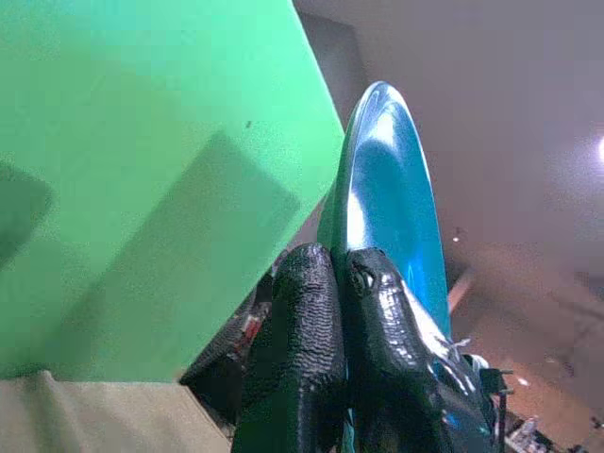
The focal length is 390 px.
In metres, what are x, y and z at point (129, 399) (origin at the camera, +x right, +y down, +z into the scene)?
(-0.221, 0.219, 0.480)

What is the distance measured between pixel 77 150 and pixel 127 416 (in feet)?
1.044

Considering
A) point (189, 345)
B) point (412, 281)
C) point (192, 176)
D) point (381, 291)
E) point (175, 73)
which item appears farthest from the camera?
point (189, 345)

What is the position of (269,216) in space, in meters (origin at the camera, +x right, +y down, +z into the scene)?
(-0.054, -0.014, 0.576)

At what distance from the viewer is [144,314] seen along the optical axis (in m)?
0.471

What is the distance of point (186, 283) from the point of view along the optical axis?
1.650ft

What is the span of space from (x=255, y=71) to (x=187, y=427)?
46.4cm

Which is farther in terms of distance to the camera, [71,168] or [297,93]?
[297,93]

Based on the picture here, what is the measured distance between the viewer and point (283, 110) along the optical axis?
49.1 cm

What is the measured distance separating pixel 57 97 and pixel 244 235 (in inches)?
11.94

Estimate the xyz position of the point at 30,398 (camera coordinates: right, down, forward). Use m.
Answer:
(-0.264, 0.167, 0.368)

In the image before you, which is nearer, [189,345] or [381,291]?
[381,291]

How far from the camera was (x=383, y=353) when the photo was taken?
0.061 m

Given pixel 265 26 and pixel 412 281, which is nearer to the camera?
pixel 412 281

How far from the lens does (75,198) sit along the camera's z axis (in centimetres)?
33.3

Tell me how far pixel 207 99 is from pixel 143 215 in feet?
0.448

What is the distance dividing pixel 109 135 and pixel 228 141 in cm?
14.1

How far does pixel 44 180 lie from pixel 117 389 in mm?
301

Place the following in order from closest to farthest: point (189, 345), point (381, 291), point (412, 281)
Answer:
point (381, 291)
point (412, 281)
point (189, 345)

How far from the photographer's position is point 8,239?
1.007ft

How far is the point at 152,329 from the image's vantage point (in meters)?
0.496

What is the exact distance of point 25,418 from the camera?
34.9 centimetres

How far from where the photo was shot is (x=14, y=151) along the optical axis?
0.922ft
